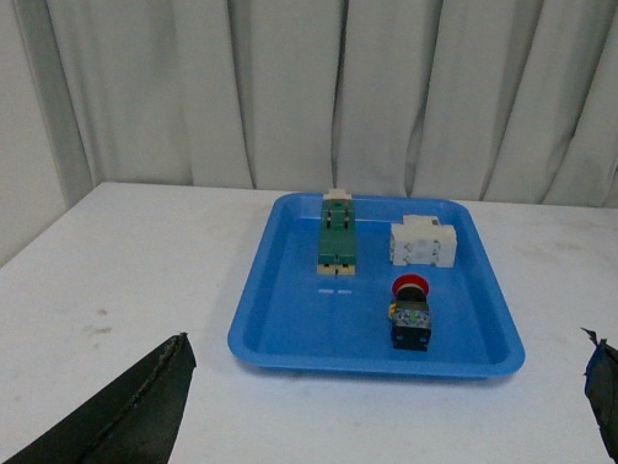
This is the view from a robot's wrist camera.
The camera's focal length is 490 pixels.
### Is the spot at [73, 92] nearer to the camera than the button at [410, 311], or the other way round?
button at [410, 311]

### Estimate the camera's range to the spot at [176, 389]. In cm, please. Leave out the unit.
9.3

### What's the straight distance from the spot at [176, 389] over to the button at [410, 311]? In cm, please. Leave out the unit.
38.5

